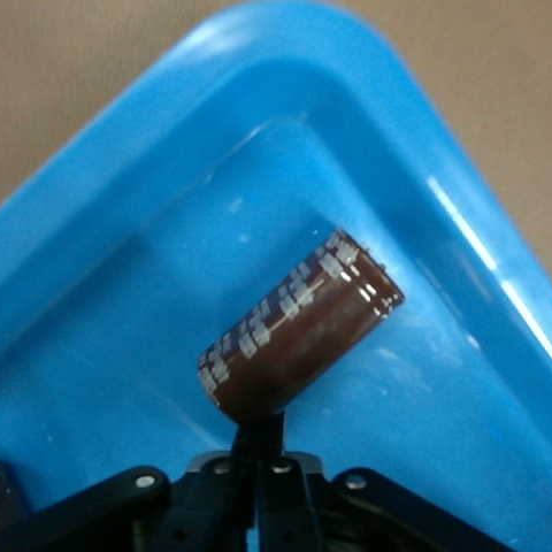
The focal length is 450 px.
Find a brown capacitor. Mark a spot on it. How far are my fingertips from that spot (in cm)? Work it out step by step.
Where the fingertips would meet: pixel (263, 449), depth ≈ 16.4 cm
Brown capacitor: pixel (299, 334), depth ≈ 11.9 cm
Ahead = object depth - fingertip depth = 11.9 - 16.4 = -4.5 cm
Right of the fingertips ≈ 1.3 cm
Down from the fingertips ≈ -4.8 cm
Distance = sqrt(ahead^2 + right^2 + down^2) = sqrt((-4.5)^2 + 1.3^2 + (-4.8)^2) = 6.7 cm
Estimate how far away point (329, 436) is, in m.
0.160
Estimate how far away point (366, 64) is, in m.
0.104
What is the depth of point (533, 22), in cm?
13.2
